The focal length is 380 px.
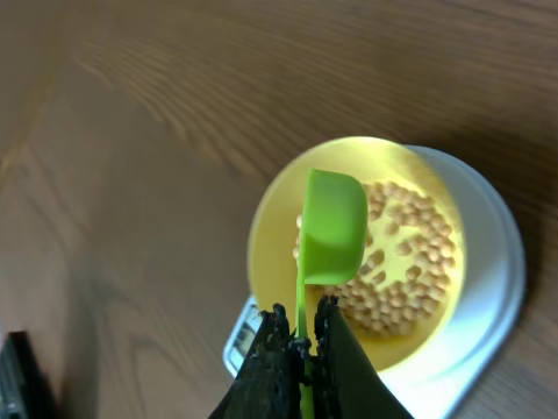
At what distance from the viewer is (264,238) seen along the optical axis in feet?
0.749

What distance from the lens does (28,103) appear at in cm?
76.5

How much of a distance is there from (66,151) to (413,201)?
1.973ft

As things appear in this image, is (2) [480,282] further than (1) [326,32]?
No

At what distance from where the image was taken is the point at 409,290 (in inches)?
7.91

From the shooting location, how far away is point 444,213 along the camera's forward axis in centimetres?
19.6

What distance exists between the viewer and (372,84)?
0.972 feet

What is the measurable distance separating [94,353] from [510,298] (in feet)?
1.466

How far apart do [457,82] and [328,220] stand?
7.79 inches

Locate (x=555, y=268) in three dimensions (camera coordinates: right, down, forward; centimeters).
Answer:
(15.2, 3.2, 20.0)

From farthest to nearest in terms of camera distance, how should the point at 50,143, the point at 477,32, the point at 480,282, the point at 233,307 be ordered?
1. the point at 50,143
2. the point at 233,307
3. the point at 477,32
4. the point at 480,282

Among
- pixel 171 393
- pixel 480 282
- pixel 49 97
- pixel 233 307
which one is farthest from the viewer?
pixel 49 97

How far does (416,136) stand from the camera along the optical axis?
0.265 metres

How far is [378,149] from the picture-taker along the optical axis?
19.3cm

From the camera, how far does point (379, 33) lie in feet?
0.993

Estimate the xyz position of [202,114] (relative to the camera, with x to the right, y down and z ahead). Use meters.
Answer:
(-0.084, -0.106, 0.423)

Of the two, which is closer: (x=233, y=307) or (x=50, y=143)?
(x=233, y=307)

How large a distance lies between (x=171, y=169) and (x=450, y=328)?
0.341 meters

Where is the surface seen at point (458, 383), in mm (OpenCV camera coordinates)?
(96, 93, 197)

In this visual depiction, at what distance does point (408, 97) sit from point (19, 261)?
2.213ft

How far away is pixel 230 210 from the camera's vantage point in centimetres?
36.4

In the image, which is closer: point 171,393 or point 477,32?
point 477,32

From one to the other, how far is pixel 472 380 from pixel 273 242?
132 mm
